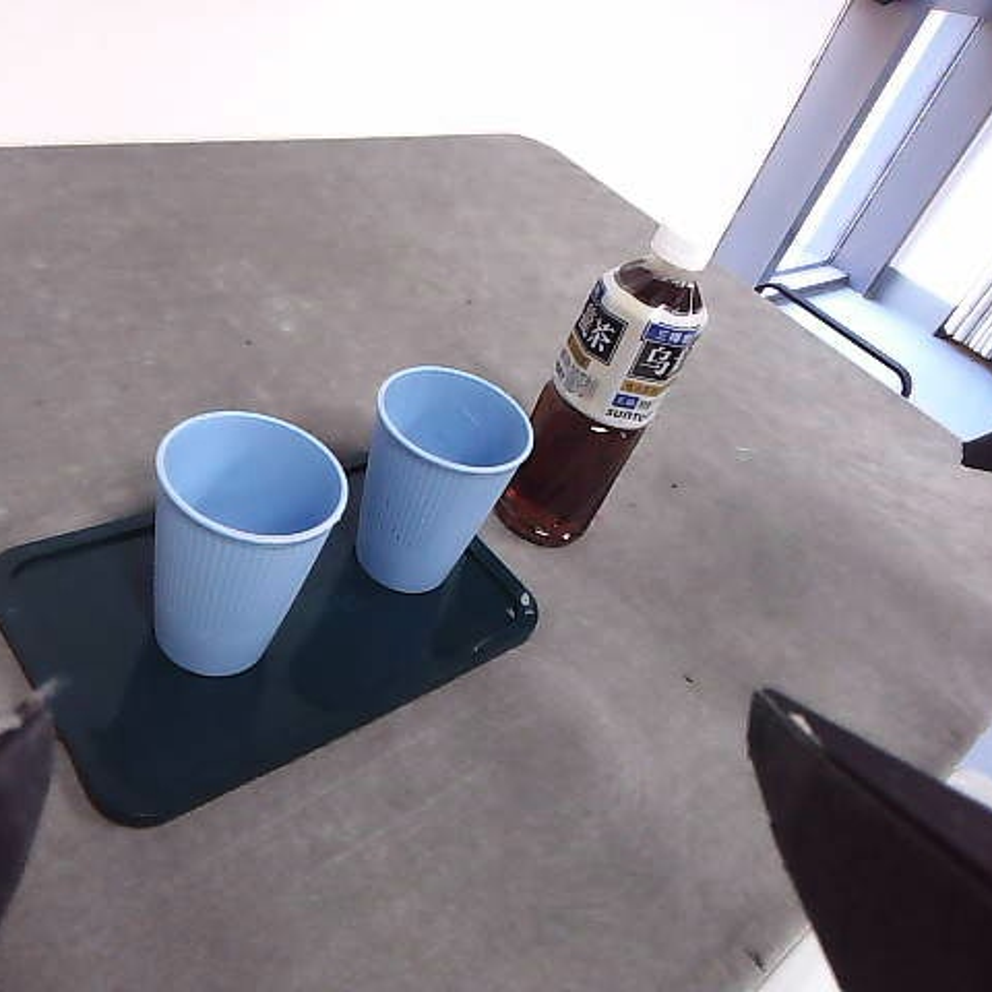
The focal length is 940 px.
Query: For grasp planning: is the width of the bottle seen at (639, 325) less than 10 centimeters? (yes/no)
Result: Yes
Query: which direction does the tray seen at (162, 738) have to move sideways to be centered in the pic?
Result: Right
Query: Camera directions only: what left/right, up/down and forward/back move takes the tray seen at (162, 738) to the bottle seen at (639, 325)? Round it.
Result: Right: 23 centimeters, up: 20 centimeters, forward: 8 centimeters
